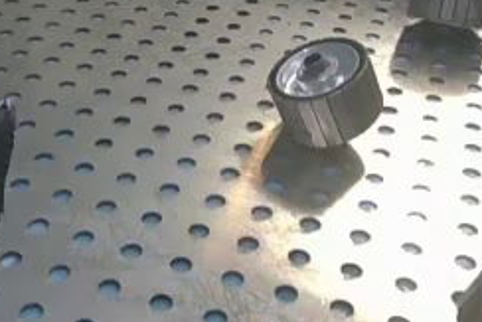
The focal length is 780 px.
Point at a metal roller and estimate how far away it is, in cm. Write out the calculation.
Location: (322, 87)
Opposite edges: (279, 114), (373, 73)
Span in the image = √((373 - 279)² + (114 - 73)²) = 103 px
True span ≈ 3.5 cm
Distance = focal length · true span / span in the image = 780 · 3.5 / 103 = 26.5 cm
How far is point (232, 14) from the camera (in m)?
0.357
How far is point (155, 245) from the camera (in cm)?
22.1
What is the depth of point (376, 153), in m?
0.270
